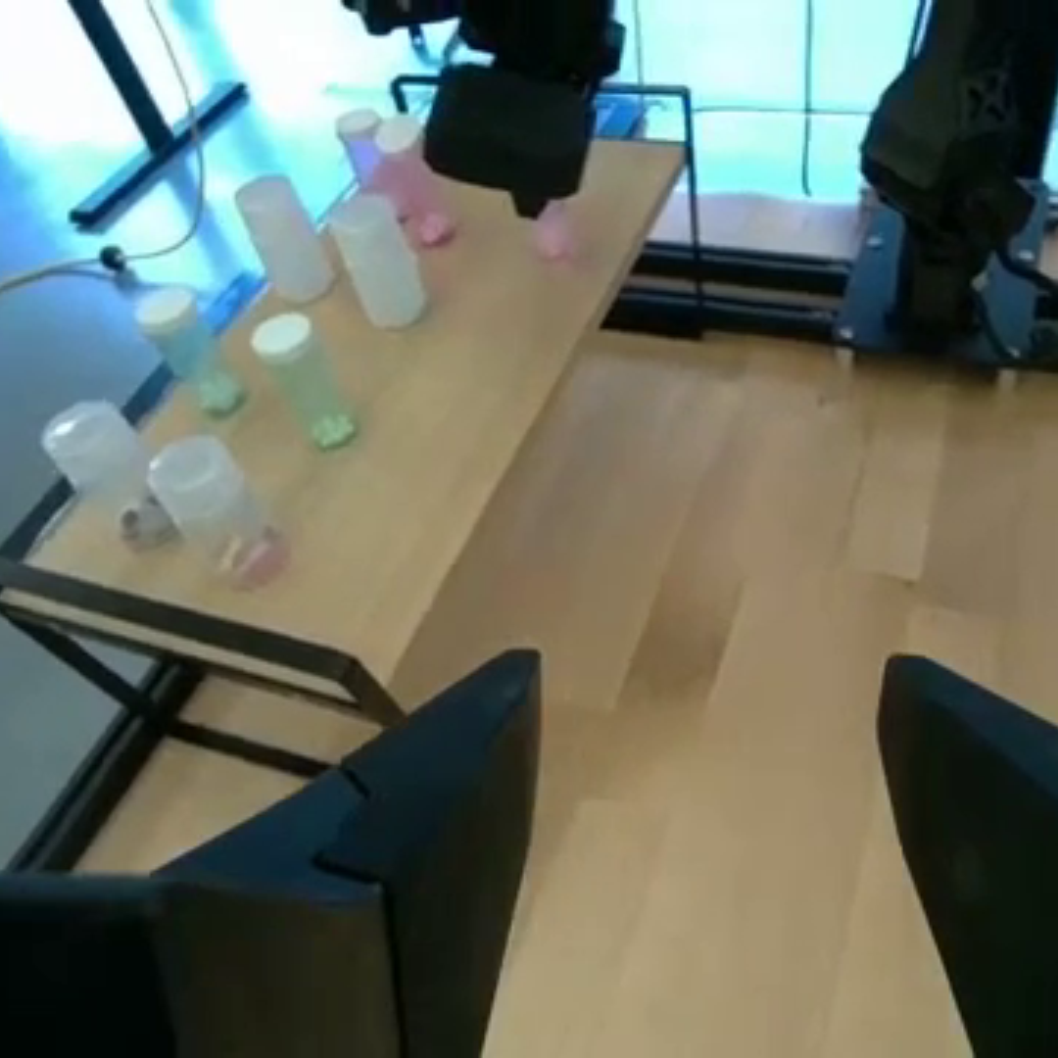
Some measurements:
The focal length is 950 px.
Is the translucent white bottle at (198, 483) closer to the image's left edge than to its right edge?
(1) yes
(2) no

1

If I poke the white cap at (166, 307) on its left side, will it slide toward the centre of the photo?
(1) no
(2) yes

2

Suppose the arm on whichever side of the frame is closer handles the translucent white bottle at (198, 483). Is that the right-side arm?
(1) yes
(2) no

2

